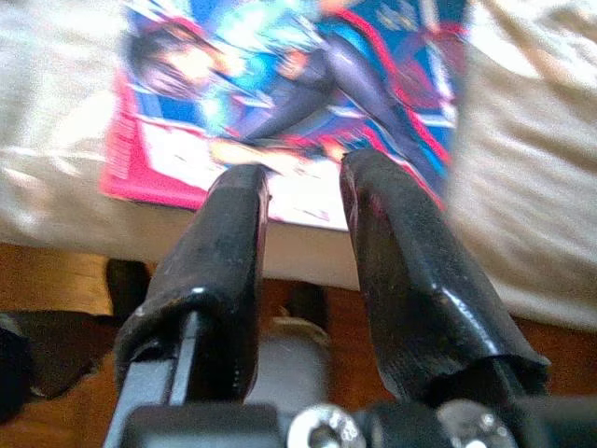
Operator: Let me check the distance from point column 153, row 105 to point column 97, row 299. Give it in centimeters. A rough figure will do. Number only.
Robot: 62
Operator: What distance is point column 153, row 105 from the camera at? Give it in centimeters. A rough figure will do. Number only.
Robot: 24
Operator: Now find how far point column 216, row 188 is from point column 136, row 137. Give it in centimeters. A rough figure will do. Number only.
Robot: 19
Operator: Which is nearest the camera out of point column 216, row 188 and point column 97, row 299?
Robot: point column 216, row 188
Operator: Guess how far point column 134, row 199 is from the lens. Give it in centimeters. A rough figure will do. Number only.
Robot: 24
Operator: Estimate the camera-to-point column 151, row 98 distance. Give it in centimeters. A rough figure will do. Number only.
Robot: 24
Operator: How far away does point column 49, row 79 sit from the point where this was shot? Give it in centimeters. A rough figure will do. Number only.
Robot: 25
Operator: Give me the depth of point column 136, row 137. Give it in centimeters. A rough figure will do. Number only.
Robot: 24
